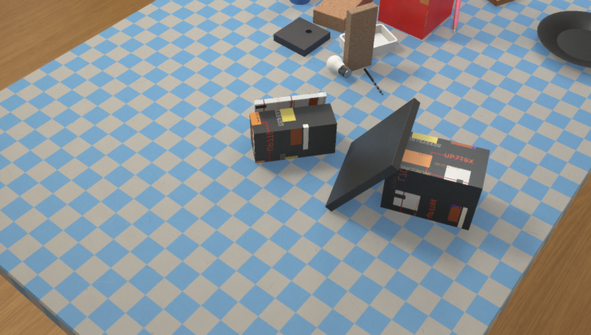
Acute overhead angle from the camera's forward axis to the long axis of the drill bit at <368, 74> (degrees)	21
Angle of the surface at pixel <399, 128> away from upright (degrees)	36
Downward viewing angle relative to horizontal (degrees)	47
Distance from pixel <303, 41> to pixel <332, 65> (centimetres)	7
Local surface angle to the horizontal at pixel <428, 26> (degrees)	89
